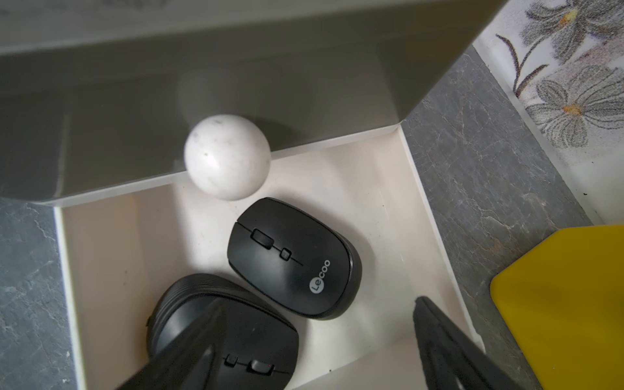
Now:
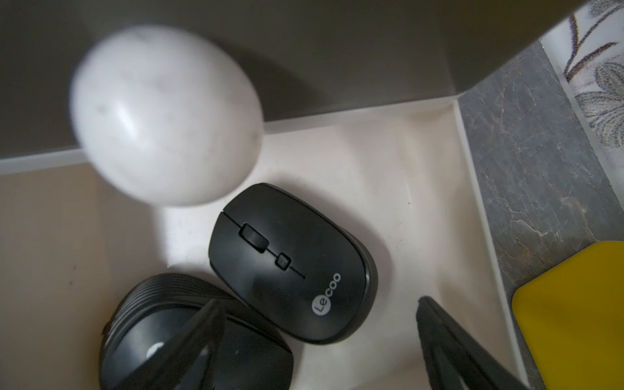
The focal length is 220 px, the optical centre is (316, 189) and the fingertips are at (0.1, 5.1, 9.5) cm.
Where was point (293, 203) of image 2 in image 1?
[292, 211]
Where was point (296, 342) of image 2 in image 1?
[299, 318]
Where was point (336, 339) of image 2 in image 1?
[331, 313]
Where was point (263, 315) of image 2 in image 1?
[271, 297]
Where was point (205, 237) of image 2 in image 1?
[223, 244]
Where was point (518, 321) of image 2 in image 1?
[497, 306]
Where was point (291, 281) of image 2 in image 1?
[292, 268]
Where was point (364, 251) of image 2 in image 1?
[348, 243]
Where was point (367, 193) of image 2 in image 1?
[349, 200]
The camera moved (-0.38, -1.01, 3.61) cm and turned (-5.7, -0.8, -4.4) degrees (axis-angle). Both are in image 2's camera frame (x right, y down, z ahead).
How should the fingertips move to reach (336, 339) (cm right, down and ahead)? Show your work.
Match in image 1: (331, 313)
Lens distortion: small
Without the rotation = (331, 313) rotated by (5.7, 0.8, 4.4) degrees = (325, 287)
Disparity in y = 287 - 339 = -52 px
Pixels from centre = 287 - 189 = 98 px
Depth = (focal length × move down - pixels from centre × move ahead) / disparity = (220 × (-1.01) - 98 × 3.61) / (-52) = (-222.2 - 353.78) / (-52) = -575.98 / (-52) = 11.1 cm
Right of the camera ≈ 1.0 cm
Down from the camera ≈ 7.1 cm
Offset = (right, down, depth) - fingertips = (1.0, 7.1, 11.1) - (0.1, 5.1, 9.5) = (0.9, 2.0, 1.6) cm
Between the fingers? no
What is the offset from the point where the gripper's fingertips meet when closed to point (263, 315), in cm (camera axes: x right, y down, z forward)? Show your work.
Match in image 1: (271, 297)
Lens distortion: small
Without the rotation = (271, 297) rotated by (5.7, 0.8, 4.4) degrees = (269, 267)
Disparity in y = 267 - 315 = -48 px
Pixels from centre = 267 - 189 = 78 px
Depth = (focal length × move down - pixels from centre × move ahead) / disparity = (220 × (-1.01) - 78 × 3.61) / (-48) = (-222.2 - 281.58) / (-48) = -503.78 / (-48) = 10.5 cm
Right of the camera ≈ -2.5 cm
Down from the camera ≈ 5.6 cm
Offset = (right, down, depth) - fingertips = (-2.5, 5.6, 10.5) - (0.1, 5.1, 9.5) = (-2.6, 0.5, 1.0) cm
Between the fingers? maybe
